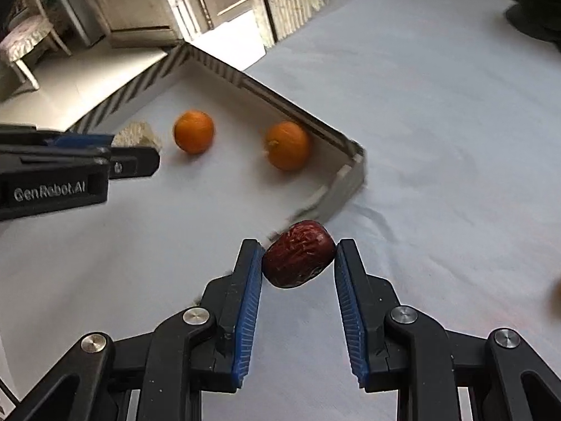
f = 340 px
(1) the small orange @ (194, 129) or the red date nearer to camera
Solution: The red date
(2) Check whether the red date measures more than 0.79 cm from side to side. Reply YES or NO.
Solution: YES
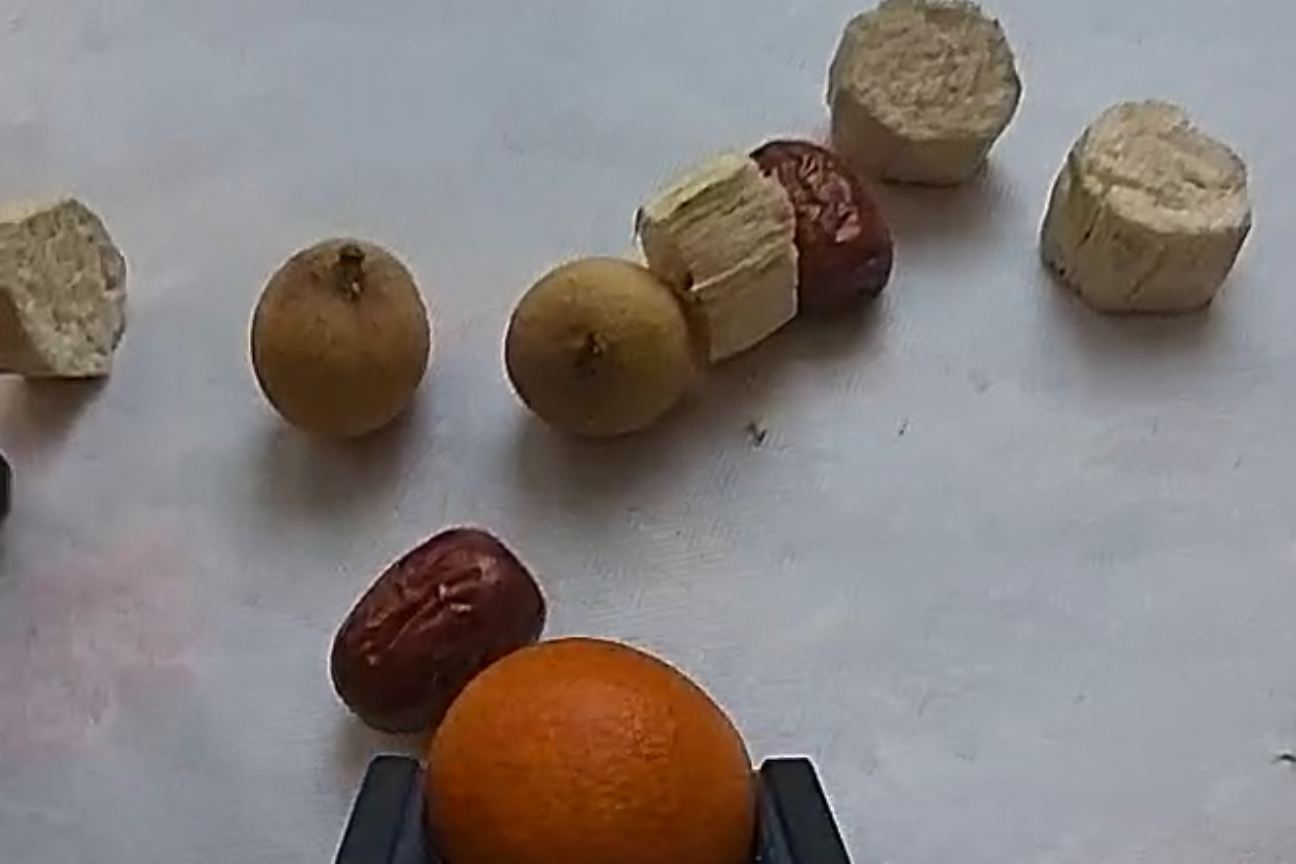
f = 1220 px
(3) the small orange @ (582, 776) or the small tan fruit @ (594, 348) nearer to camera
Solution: The small orange
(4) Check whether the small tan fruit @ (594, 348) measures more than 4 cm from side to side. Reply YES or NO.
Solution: NO
